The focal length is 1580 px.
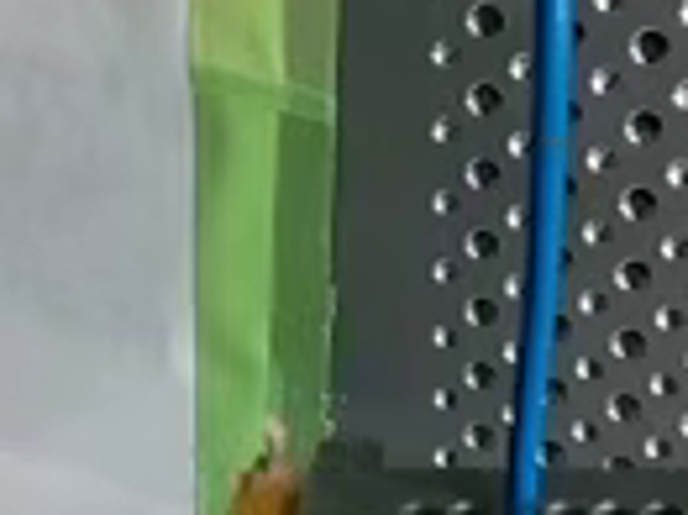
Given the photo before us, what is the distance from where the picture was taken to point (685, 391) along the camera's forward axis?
0.395 m

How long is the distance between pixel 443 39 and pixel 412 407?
11.0 cm

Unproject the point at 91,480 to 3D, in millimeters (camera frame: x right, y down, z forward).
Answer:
(-79, 71, 512)

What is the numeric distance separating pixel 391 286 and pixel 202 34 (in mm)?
80

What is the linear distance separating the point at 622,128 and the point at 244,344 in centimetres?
13.7

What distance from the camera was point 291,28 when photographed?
0.395 meters

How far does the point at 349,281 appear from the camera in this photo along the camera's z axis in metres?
0.424

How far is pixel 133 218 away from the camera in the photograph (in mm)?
451

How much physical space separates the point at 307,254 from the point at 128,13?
7.7cm

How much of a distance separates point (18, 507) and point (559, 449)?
0.204m

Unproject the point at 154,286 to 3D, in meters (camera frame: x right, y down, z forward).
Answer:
(-0.053, 0.008, 0.458)

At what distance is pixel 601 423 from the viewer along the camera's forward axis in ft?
1.350

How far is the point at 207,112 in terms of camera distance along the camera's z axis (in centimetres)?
41.9

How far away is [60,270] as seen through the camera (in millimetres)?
475

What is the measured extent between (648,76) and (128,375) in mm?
197

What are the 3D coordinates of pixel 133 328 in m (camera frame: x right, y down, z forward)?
(-0.061, 0.021, 0.471)

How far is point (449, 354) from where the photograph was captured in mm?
421

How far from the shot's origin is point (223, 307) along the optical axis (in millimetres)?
449
